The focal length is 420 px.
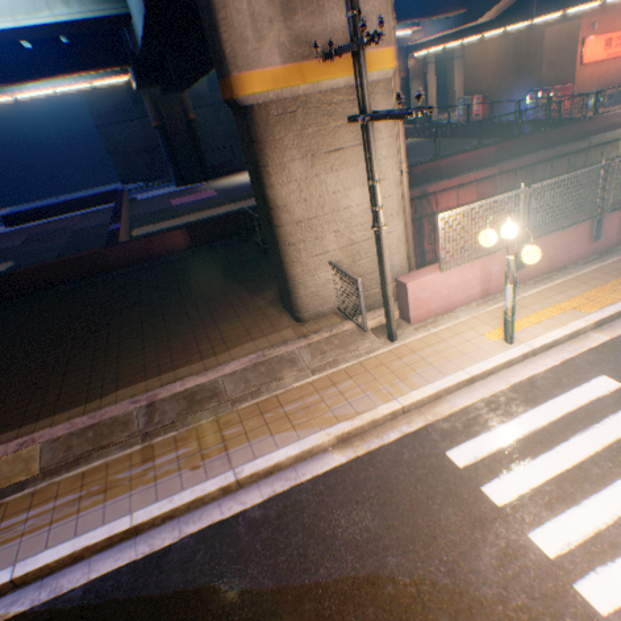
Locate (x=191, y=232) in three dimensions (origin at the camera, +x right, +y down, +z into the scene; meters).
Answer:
(-4.63, -3.00, 17.23)

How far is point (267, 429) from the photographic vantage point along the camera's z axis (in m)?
6.91

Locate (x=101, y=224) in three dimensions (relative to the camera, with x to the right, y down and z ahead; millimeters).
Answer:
(-12850, -5204, 27559)

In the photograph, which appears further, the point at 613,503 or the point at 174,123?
the point at 174,123

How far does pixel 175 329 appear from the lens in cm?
1088

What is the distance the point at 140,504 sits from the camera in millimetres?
6008

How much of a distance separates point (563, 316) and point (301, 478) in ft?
19.9

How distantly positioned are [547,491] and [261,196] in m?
7.34

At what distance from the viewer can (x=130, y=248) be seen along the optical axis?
656 inches

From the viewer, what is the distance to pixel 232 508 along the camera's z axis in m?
5.83

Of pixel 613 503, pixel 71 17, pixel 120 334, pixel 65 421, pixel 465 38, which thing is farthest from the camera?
pixel 465 38

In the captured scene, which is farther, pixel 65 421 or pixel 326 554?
pixel 65 421

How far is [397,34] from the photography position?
1383 inches

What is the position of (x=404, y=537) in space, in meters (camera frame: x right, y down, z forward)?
(1.16, 2.78, 4.87)

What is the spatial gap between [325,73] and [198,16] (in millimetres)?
6660

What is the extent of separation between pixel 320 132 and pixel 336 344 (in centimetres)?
414

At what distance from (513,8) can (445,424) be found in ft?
105

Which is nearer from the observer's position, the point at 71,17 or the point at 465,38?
the point at 71,17

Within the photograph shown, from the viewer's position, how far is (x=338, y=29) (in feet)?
25.9

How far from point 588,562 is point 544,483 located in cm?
107

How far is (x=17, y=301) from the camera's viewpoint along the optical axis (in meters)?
15.6

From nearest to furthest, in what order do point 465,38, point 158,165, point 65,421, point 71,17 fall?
point 65,421 < point 71,17 < point 465,38 < point 158,165

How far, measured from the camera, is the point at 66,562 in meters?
5.53
